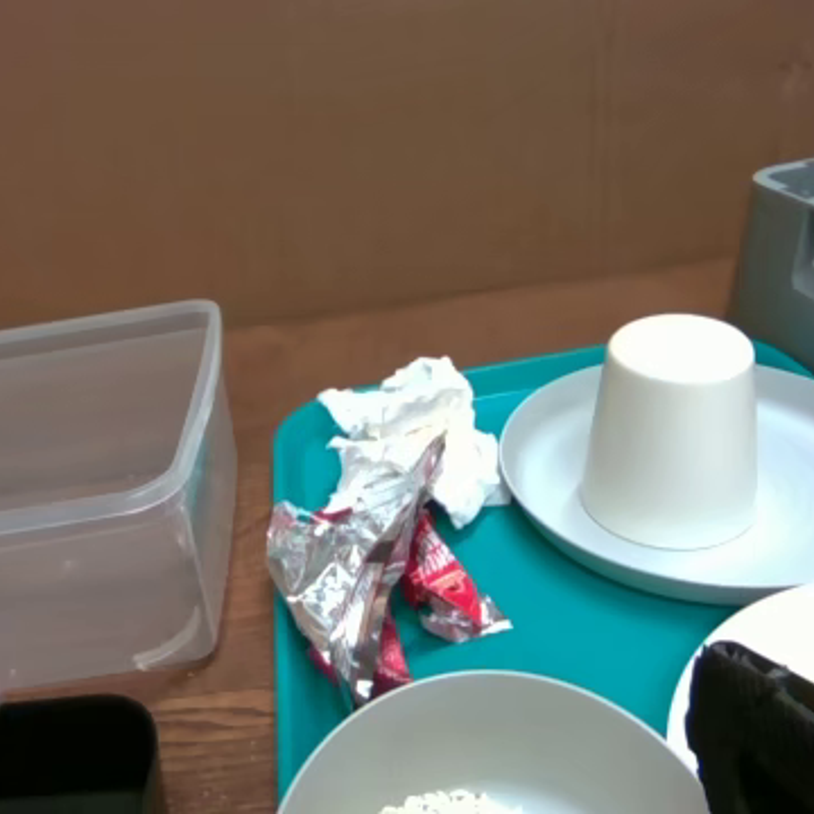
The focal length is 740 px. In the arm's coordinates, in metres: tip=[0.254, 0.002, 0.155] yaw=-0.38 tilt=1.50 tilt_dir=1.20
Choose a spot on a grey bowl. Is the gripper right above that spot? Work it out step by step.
Grey bowl: at (478, 747)
Where the gripper would land: below the picture
Offset right in the picture ≈ 0.026 m
Offset up in the picture ≈ 0.080 m
Picture right, in the arm's axes = (cos(yaw), sin(yaw)) = (cos(-0.38), sin(-0.38)) = (0.929, -0.371)
Picture up, in the arm's axes = (-sin(yaw), cos(yaw)) = (0.371, 0.929)
Move = offset right × picture right + offset up × picture up = 0.026 × (0.929, -0.371) + 0.080 × (0.371, 0.929) = (0.054, 0.065) m
Target = tip + move = (0.254, 0.002) + (0.054, 0.065) = (0.308, 0.067) m
Length of the move = √(0.054² + 0.065²) = 0.085 m
Lined up (within 0.02 m)? 0.085 ≥ 0.02, so no
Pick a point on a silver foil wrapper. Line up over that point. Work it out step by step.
Silver foil wrapper: at (331, 575)
Where the gripper would land: below the picture
Offset right in the picture ≈ -0.021 m
Offset up in the picture ≈ 0.151 m
Picture right, in the arm's axes = (cos(yaw), sin(yaw)) = (cos(-0.38), sin(-0.38)) = (0.929, -0.371)
Picture up, in the arm's axes = (-sin(yaw), cos(yaw)) = (0.371, 0.929)
Move = offset right × picture right + offset up × picture up = -0.021 × (0.929, -0.371) + 0.151 × (0.371, 0.929) = (0.037, 0.148) m
Target = tip + move = (0.254, 0.002) + (0.037, 0.148) = (0.291, 0.150) m
Length of the move = √(0.037² + 0.148²) = 0.153 m
Lined up before moving (within 0.02 m)? 0.153 ≥ 0.02, so no
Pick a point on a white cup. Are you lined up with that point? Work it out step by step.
White cup: at (665, 430)
Where the gripper would land: below the picture
Offset right in the picture ≈ 0.120 m
Offset up in the picture ≈ 0.187 m
Picture right, in the arm's axes = (cos(yaw), sin(yaw)) = (cos(-0.38), sin(-0.38)) = (0.929, -0.371)
Picture up, in the arm's axes = (-sin(yaw), cos(yaw)) = (0.371, 0.929)
Move = offset right × picture right + offset up × picture up = 0.120 × (0.929, -0.371) + 0.187 × (0.371, 0.929) = (0.181, 0.129) m
Target = tip + move = (0.254, 0.002) + (0.181, 0.129) = (0.435, 0.131) m
Length of the move = √(0.181² + 0.129²) = 0.222 m
Lined up (within 0.02 m)? 0.222 ≥ 0.02, so no
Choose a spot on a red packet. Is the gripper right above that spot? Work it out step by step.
Red packet: at (444, 593)
Where the gripper would land: below the picture
Offset right in the picture ≈ 0.024 m
Offset up in the picture ≈ 0.158 m
Picture right, in the arm's axes = (cos(yaw), sin(yaw)) = (cos(-0.38), sin(-0.38)) = (0.929, -0.371)
Picture up, in the arm's axes = (-sin(yaw), cos(yaw)) = (0.371, 0.929)
Move = offset right × picture right + offset up × picture up = 0.024 × (0.929, -0.371) + 0.158 × (0.371, 0.929) = (0.081, 0.138) m
Target = tip + move = (0.254, 0.002) + (0.081, 0.138) = (0.335, 0.140) m
Length of the move = √(0.081² + 0.138²) = 0.160 m
Lined up (within 0.02 m)? 0.160 ≥ 0.02, so no
